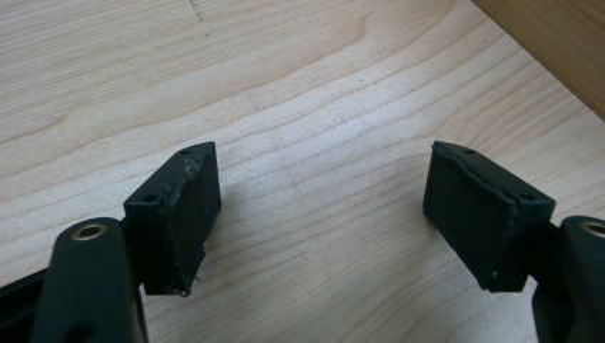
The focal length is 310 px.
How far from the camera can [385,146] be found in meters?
0.112

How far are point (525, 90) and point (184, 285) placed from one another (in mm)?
143

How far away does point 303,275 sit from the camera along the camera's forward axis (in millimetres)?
93

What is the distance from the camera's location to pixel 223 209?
0.332 feet

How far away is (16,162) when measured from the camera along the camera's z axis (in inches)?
4.23

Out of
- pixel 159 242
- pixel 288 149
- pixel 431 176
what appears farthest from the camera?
pixel 288 149

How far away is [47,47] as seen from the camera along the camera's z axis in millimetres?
131

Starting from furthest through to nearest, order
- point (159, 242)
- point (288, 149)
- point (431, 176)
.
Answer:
point (288, 149) → point (431, 176) → point (159, 242)

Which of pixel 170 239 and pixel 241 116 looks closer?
pixel 170 239

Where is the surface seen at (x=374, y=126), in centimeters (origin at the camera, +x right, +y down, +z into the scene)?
(2.8, -1.7, 11.6)

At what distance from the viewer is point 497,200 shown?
0.066 meters

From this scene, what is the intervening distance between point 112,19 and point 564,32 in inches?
7.44

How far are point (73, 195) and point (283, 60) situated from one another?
92mm

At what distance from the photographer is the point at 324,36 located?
0.136 m

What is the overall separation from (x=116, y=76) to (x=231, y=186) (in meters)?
0.071

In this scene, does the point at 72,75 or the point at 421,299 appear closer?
the point at 421,299

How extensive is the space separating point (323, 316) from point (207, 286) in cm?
3.5

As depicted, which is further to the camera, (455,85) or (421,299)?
(455,85)

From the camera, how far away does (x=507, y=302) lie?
0.090 m

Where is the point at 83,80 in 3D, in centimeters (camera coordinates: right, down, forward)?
(-8.8, -3.6, 12.4)

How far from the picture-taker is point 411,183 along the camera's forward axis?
106 mm

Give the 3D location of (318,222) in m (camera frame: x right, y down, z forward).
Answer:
(0.006, 0.017, 0.100)

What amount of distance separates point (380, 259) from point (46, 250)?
10.3cm
